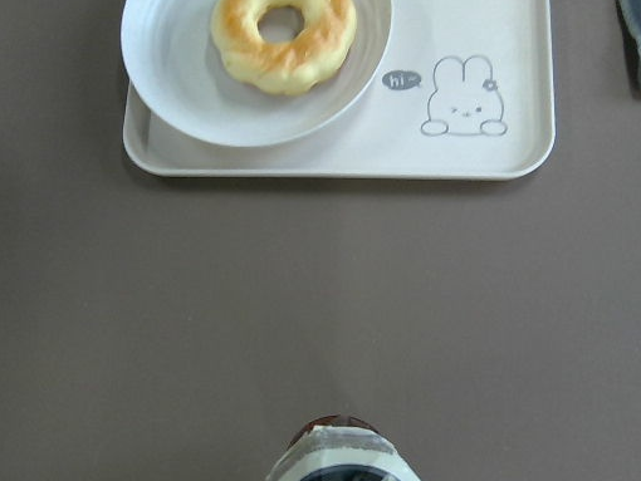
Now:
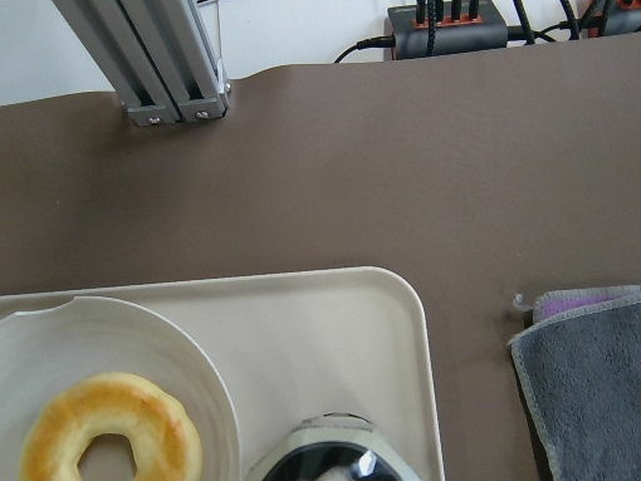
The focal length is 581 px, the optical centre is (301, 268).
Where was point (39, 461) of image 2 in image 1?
[231, 9]
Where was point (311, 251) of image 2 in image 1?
out of view
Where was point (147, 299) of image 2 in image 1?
out of view
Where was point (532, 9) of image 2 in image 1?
out of view
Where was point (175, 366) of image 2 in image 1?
out of view
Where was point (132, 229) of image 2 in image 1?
out of view
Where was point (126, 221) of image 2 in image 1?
out of view
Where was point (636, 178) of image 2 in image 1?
out of view
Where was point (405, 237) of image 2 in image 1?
out of view
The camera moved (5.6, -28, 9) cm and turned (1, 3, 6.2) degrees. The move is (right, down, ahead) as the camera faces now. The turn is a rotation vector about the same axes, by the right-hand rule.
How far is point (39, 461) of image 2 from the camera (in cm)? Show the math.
Match in image 1: (231, 9)
Lens distortion: small
Without the rotation = (231, 9) rotated by (-1, -3, -6.2) degrees = (173, 29)
Shift in y = 29 - 461 = -432 px
Pixels from centre = 29 - 268 = -239 px
Depth = (focal length * move down - pixels from centre * move ahead) / shift = (581 * (-28) - (-239) * 9) / (-432) = (-16268 - (-2151)) / (-432) = -14117 / (-432) = 32.7 cm
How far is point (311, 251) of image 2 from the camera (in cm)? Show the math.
Match in image 1: out of view, so can't triangulate
Depth by eye ~ 37.6 cm
